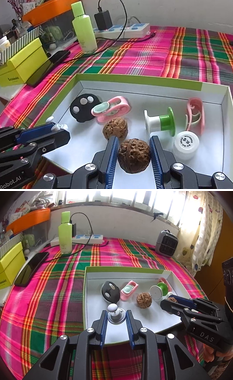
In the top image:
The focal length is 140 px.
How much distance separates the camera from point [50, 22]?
about 19.0in
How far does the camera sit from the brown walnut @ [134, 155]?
about 3.9in
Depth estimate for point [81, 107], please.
about 7.7in
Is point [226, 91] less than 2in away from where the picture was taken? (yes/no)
no
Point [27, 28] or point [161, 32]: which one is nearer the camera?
point [161, 32]
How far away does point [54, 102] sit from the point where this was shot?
about 8.0in
